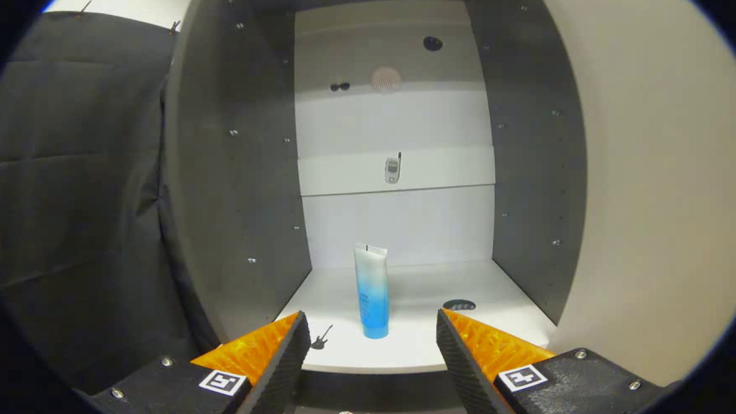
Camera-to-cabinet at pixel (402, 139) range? 0.445 meters.
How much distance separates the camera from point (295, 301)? It's about 0.372 meters away.
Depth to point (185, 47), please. 0.159 meters, roughly.
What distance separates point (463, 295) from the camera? 0.348 meters.
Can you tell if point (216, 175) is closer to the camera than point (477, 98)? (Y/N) Y
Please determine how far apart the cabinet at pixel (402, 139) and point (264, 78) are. Best guess: 0.249 meters.
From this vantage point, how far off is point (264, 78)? I'd estimate 0.326 meters.
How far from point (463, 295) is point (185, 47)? 0.464 meters
